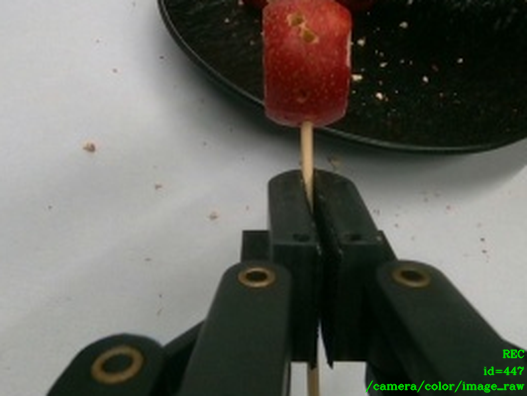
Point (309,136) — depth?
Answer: Roughly 10.4 centimeters.
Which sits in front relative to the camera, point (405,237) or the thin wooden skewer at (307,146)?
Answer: Pretty sure it's the thin wooden skewer at (307,146).
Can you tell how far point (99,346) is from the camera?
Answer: Approximately 6.1 centimeters.
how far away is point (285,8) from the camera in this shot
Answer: Roughly 9.2 centimeters.
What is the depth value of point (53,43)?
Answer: 20.2 centimeters or so.
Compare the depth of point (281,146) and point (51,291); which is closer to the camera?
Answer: Point (51,291) is nearer.
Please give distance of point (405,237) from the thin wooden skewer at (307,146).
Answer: Looks like 7.9 centimeters.
